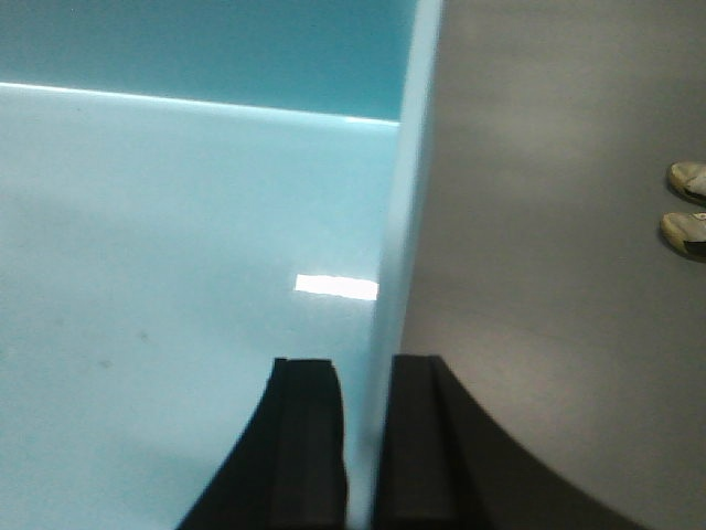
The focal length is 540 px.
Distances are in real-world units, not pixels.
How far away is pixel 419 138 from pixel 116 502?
18.1 cm

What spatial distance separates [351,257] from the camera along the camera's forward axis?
217 millimetres

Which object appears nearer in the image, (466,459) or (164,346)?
(466,459)

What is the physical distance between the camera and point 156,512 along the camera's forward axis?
0.21m

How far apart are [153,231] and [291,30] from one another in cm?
9.5

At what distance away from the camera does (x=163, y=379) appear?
0.22 m

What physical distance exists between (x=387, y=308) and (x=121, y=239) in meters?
0.14

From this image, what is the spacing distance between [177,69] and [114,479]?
0.16 m

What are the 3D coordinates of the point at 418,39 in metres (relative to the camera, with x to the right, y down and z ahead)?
(0.015, -0.047, 0.124)

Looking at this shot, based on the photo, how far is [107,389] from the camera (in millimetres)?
217

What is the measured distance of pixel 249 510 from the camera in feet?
0.23

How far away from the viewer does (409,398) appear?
0.10m

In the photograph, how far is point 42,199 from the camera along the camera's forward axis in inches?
8.73

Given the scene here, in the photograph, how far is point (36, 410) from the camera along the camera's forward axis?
215 mm

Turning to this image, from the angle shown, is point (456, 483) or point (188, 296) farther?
point (188, 296)

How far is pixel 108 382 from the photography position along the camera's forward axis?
0.716 feet

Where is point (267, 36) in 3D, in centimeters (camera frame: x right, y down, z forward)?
(-3.0, -7.5, 19.7)

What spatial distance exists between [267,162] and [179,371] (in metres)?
0.09

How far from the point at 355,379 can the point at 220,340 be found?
0.06 m

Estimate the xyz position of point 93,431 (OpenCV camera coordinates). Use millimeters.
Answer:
(-100, 71, 213)

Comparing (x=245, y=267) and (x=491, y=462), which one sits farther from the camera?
(x=245, y=267)
